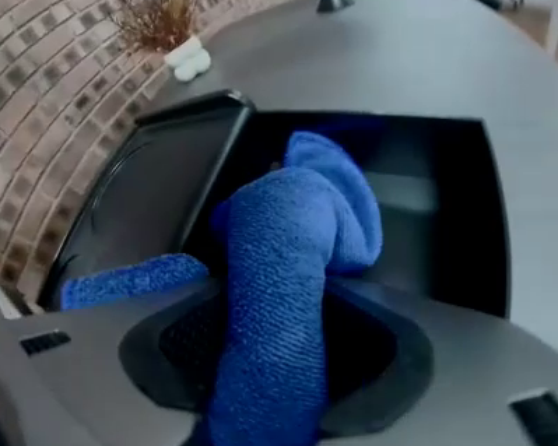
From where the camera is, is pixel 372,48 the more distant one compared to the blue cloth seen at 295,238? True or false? true
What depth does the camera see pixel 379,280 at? 5.2 inches
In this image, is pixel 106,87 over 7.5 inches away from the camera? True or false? true
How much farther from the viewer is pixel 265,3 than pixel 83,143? 21.7 inches
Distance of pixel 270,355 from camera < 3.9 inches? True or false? true
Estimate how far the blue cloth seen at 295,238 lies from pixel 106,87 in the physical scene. 28.0 inches
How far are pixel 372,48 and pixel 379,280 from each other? 11.5 inches
